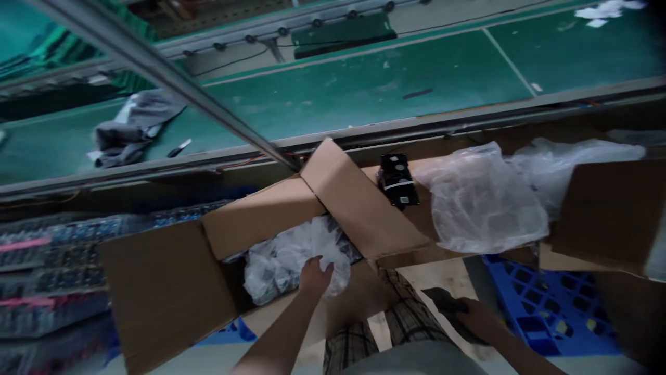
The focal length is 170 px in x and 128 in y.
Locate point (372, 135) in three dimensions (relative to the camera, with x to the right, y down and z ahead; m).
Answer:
(0.118, -0.249, 0.601)

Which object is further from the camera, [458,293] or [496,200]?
[458,293]

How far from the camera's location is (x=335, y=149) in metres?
0.512

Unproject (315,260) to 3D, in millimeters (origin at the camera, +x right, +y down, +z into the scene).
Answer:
(-65, 255, 433)

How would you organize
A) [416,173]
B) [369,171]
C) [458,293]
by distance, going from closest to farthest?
[416,173]
[369,171]
[458,293]

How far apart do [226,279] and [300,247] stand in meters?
0.314

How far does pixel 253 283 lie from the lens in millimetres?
566

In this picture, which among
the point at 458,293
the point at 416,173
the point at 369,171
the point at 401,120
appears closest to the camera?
the point at 401,120

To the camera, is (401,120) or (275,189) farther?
(275,189)

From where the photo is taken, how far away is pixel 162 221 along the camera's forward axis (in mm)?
941

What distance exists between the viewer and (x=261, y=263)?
0.602 metres

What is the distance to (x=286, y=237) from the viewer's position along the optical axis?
624 millimetres

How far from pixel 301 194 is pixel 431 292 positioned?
0.563 meters

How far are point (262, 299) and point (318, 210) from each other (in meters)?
0.431

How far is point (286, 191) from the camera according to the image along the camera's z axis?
634mm

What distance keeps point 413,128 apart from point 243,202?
71.3cm

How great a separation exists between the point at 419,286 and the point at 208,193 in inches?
66.56

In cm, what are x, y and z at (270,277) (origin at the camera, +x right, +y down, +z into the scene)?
(-24.4, 42.3, 58.3)

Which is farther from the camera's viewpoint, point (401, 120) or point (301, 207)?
point (301, 207)

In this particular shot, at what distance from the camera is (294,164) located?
0.768m

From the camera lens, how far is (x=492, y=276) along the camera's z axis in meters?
0.940

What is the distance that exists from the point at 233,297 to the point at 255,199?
46.6 cm

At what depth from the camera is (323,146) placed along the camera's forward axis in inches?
21.18
